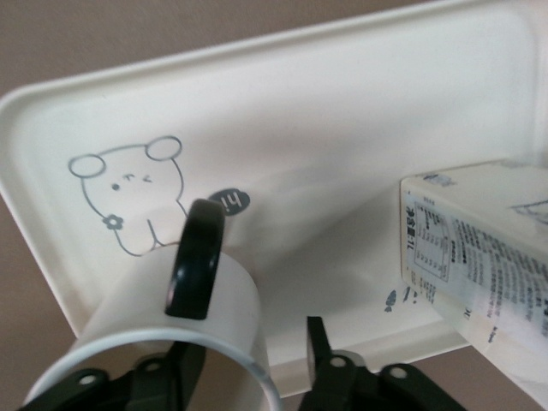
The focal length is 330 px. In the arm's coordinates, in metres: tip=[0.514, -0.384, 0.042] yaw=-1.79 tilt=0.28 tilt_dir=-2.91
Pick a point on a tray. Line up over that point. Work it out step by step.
Tray: at (342, 112)
Going straight down, the gripper lands at: (255, 334)
Gap right in the image ≈ 0.055 m
Gap up in the image ≈ 0.101 m
Image right, in the arm's axes = (cos(yaw), sin(yaw)) = (cos(-1.79), sin(-1.79)) = (-0.217, -0.976)
Image up, in the arm's axes = (-sin(yaw), cos(yaw)) = (0.976, -0.217)
Move = gap right × image right + gap up × image up = 0.055 × (-0.217, -0.976) + 0.101 × (0.976, -0.217) = (0.087, -0.076) m
Goal = tip + move = (0.514, -0.384) + (0.087, -0.076) = (0.601, -0.460) m
Distance to move = √(0.087² + (-0.076)²) = 0.116 m
Lined up before moving (within 0.02 m)? 0.116 ≥ 0.02, so no
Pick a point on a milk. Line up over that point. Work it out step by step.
Milk: at (479, 248)
Going straight down, the gripper lands at: (255, 334)
Gap right in the image ≈ 0.104 m
Gap up in the image ≈ 0.045 m
Image right, in the arm's axes = (cos(yaw), sin(yaw)) = (cos(-1.79), sin(-1.79)) = (-0.217, -0.976)
Image up, in the arm's axes = (-sin(yaw), cos(yaw)) = (0.976, -0.217)
Move = gap right × image right + gap up × image up = 0.104 × (-0.217, -0.976) + 0.045 × (0.976, -0.217) = (0.021, -0.111) m
Goal = tip + move = (0.514, -0.384) + (0.021, -0.111) = (0.535, -0.495) m
Distance to move = √(0.021² + (-0.111)²) = 0.113 m
Lined up before moving (within 0.02 m)? 0.113 ≥ 0.02, so no
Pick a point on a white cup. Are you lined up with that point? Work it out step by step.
White cup: at (145, 300)
Going straight down, the gripper lands at: (255, 334)
Gap right in the image ≈ -0.044 m
Gap up in the image ≈ 0.034 m
Image right, in the arm's axes = (cos(yaw), sin(yaw)) = (cos(-1.79), sin(-1.79)) = (-0.217, -0.976)
Image up, in the arm's axes = (-sin(yaw), cos(yaw)) = (0.976, -0.217)
Move = gap right × image right + gap up × image up = -0.044 × (-0.217, -0.976) + 0.034 × (0.976, -0.217) = (0.043, 0.036) m
Goal = tip + move = (0.514, -0.384) + (0.043, 0.036) = (0.557, -0.348) m
Distance to move = √(0.043² + 0.036²) = 0.056 m
Lined up (within 0.02 m)? 0.056 ≥ 0.02, so no
